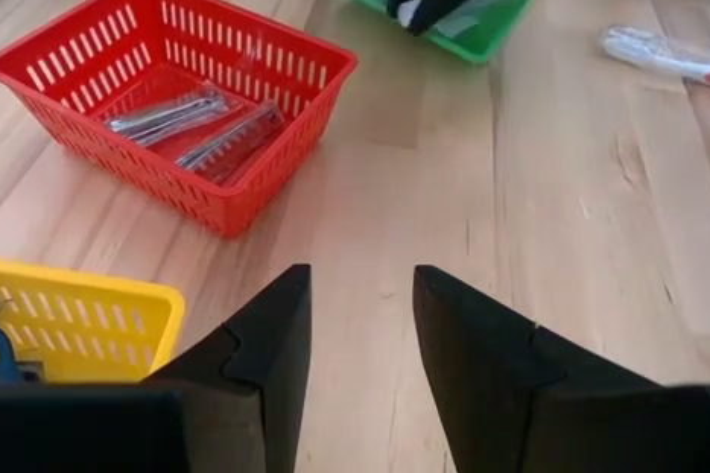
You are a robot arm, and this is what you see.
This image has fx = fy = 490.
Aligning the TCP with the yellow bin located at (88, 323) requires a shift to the left.
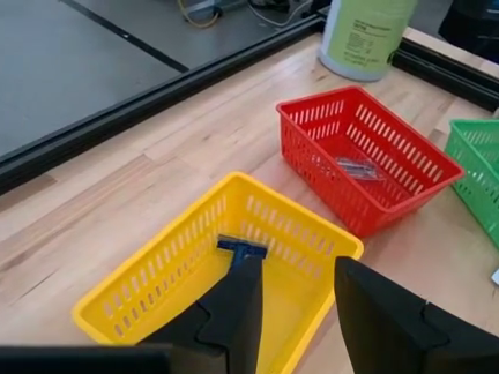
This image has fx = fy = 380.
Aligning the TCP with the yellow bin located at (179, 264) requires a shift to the left.
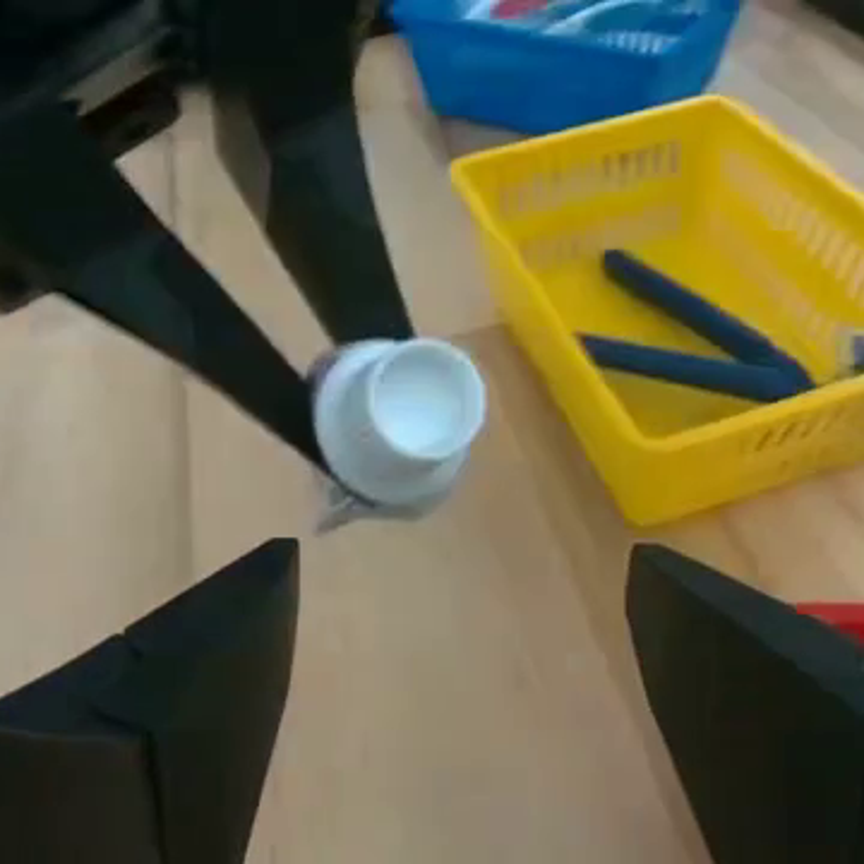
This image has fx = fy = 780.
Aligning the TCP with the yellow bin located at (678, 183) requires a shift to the right.
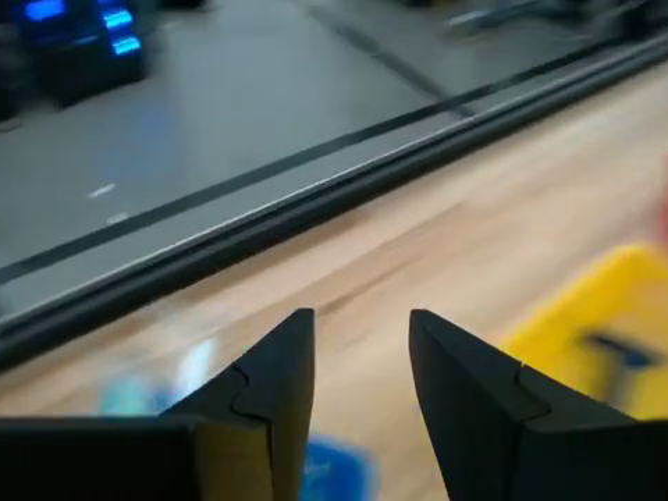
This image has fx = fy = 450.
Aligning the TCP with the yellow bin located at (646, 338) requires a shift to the right.
